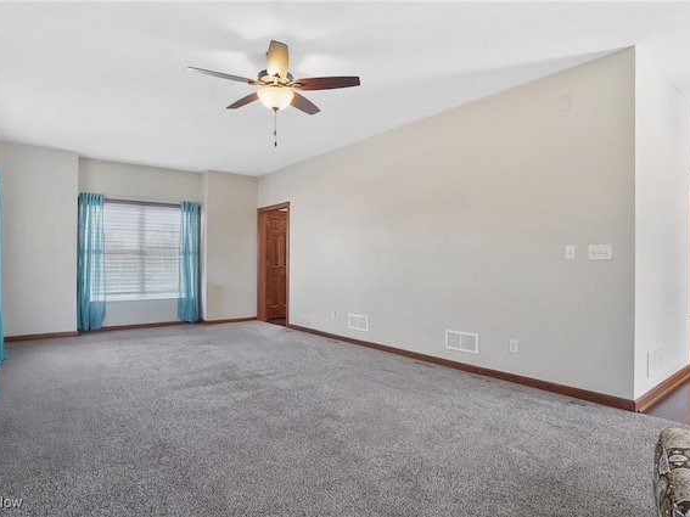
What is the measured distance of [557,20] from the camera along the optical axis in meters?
2.63

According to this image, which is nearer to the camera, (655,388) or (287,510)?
(287,510)

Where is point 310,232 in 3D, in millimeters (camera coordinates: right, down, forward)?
(-529, -397, 6249)

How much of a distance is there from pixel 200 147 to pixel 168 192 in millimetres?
1712

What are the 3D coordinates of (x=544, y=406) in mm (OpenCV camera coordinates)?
(1505, 1120, 3039)

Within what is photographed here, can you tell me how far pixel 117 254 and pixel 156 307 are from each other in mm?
1068

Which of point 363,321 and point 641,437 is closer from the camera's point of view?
point 641,437

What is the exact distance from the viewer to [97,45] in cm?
293

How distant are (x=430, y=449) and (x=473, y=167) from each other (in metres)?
2.72

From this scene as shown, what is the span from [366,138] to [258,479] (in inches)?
167

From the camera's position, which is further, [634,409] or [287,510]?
[634,409]

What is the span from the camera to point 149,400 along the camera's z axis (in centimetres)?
318

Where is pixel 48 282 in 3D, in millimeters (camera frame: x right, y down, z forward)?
(-4168, 342, 5646)

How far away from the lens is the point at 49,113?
431 cm

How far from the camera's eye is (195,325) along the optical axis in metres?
6.86

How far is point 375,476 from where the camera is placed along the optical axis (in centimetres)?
207

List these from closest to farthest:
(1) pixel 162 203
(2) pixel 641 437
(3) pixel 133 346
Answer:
1. (2) pixel 641 437
2. (3) pixel 133 346
3. (1) pixel 162 203

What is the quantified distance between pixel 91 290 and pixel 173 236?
59.4 inches

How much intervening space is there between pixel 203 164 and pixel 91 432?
492cm

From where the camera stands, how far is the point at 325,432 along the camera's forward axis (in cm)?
260

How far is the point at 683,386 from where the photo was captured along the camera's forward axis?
3.59m

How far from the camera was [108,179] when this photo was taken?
21.0ft

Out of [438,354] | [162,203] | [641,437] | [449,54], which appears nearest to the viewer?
[641,437]
